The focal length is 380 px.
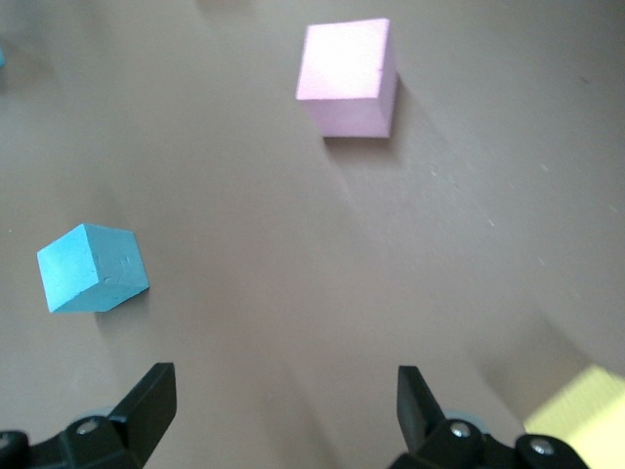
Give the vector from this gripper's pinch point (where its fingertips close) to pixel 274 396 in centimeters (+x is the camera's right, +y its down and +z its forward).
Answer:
(-2.2, 7.1, 14.4)

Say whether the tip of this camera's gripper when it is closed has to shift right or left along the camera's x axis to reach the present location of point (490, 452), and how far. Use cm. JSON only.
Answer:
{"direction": "right", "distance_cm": 5.8}

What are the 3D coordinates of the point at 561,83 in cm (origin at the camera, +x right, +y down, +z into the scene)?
(18.1, -11.2, 27.5)

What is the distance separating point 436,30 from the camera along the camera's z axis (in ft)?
1.028

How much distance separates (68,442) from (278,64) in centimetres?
34.1

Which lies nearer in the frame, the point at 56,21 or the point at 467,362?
the point at 467,362

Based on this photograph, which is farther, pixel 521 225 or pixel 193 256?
pixel 193 256

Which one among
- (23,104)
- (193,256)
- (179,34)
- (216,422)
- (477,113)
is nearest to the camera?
(477,113)

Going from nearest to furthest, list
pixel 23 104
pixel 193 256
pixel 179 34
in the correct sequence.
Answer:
1. pixel 193 256
2. pixel 179 34
3. pixel 23 104

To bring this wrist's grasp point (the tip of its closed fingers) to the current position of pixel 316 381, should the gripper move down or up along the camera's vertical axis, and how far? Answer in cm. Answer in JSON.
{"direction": "down", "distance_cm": 5.5}

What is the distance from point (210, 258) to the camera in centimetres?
35.0

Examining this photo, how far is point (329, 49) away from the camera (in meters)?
0.273

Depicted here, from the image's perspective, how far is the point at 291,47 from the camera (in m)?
0.359

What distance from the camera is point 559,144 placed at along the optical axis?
0.269 metres

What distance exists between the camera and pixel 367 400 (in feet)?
0.930

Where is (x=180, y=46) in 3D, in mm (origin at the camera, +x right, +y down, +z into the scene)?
(-146, -205, 406)

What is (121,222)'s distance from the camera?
39.4cm

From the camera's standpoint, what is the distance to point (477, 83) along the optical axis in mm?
295

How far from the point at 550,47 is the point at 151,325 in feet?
1.348

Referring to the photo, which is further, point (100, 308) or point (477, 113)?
point (100, 308)

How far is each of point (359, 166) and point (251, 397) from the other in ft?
0.698

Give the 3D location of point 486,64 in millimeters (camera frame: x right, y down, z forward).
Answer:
(135, -135, 295)

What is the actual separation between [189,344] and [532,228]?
0.975ft

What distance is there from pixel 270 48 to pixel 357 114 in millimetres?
144

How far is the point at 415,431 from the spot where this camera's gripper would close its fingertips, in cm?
6.1

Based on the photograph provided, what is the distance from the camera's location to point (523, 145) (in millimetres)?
277

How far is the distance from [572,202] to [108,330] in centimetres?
41.9
